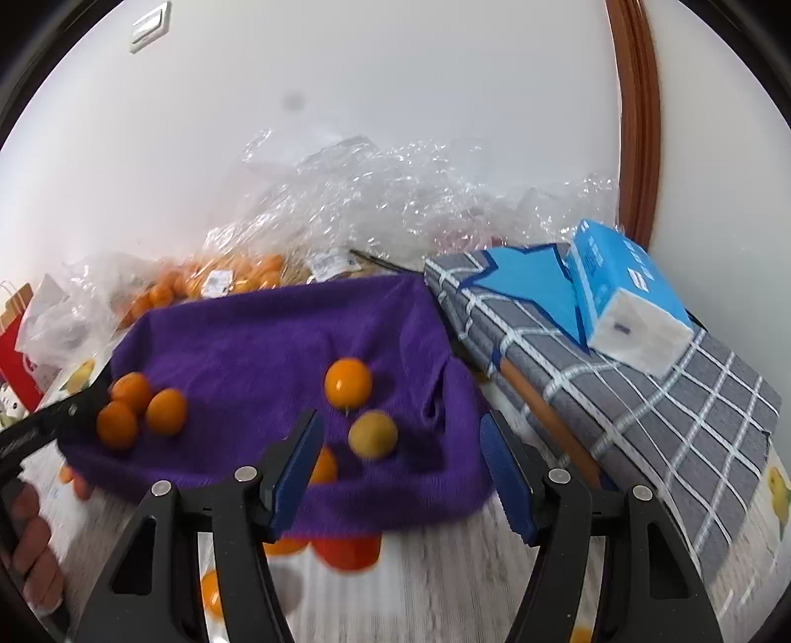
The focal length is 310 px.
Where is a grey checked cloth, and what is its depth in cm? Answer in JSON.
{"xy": [618, 376], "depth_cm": 17.2}
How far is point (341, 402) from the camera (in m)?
0.19
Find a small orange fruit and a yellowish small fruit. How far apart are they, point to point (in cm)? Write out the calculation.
Small orange fruit: pixel (347, 384), depth ≈ 18.8 cm
Yellowish small fruit: pixel (373, 436), depth ≈ 15.8 cm
Gap in the image plane ≈ 3.0 cm
Depth gap = 18.8 − 15.8 = 3.0 cm
Total distance = √(gap in the image plane² + depth gap²) = √(3.0² + 3.0²) = 4.2 cm
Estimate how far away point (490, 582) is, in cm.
10.7
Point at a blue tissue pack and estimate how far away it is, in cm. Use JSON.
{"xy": [628, 302], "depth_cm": 16.3}
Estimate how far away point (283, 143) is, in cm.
34.3
